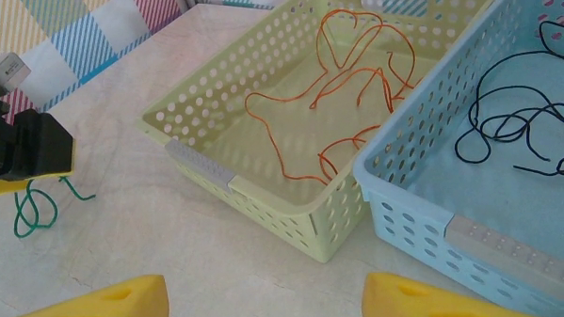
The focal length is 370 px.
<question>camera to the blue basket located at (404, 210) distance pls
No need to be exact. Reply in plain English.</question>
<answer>Somewhere near 20 centimetres.</answer>
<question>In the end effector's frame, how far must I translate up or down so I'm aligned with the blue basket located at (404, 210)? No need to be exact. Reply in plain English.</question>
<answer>Move 5 centimetres down.</answer>
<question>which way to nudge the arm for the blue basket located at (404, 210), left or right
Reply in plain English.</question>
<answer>Right, that's it.</answer>
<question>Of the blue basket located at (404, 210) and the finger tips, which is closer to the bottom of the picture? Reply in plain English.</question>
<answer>The finger tips are nearer the bottom of the picture than the blue basket located at (404, 210).</answer>
